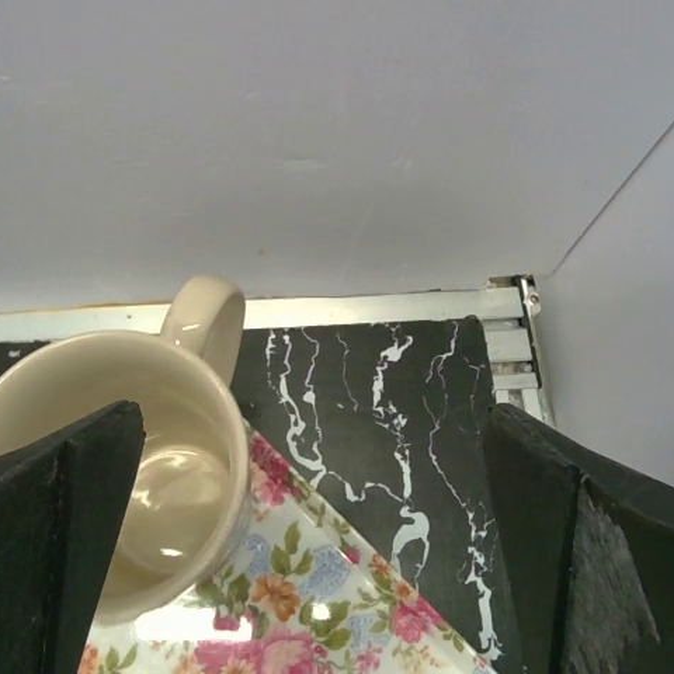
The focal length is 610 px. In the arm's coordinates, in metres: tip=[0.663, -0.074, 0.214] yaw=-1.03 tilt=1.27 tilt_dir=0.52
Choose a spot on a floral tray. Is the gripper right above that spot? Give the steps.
Floral tray: at (308, 610)
Where the gripper would land: (301, 514)
Gap right in the picture ≈ 0.004 m
Gap up in the picture ≈ -0.048 m
Picture right, in the arm's axes = (cos(yaw), sin(yaw)) = (cos(-1.03), sin(-1.03)) = (0.515, -0.857)
Picture up, in the arm's axes = (-sin(yaw), cos(yaw)) = (0.857, 0.515)
Move = gap right × picture right + gap up × picture up = 0.004 × (0.515, -0.857) + (-0.048) × (0.857, 0.515) = (-0.039, -0.028) m
Goal = tip + move = (0.663, -0.074) + (-0.039, -0.028) = (0.624, -0.102) m
Length of the move = √((-0.039)² + (-0.028)²) = 0.048 m
Lined up (within 0.02 m)? 0.048 ≥ 0.02, so no
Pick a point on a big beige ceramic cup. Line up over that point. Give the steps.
Big beige ceramic cup: at (167, 371)
Where the gripper would land: (301, 514)
Gap right in the picture ≈ -0.049 m
Gap up in the picture ≈ 0.033 m
Picture right, in the arm's axes = (cos(yaw), sin(yaw)) = (cos(-1.03), sin(-1.03)) = (0.515, -0.857)
Picture up, in the arm's axes = (-sin(yaw), cos(yaw)) = (0.857, 0.515)
Move = gap right × picture right + gap up × picture up = -0.049 × (0.515, -0.857) + 0.033 × (0.857, 0.515) = (0.003, 0.059) m
Goal = tip + move = (0.663, -0.074) + (0.003, 0.059) = (0.666, -0.015) m
Length of the move = √(0.003² + 0.059²) = 0.059 m
Lined up to begin with (within 0.02 m)? 0.059 ≥ 0.02, so no
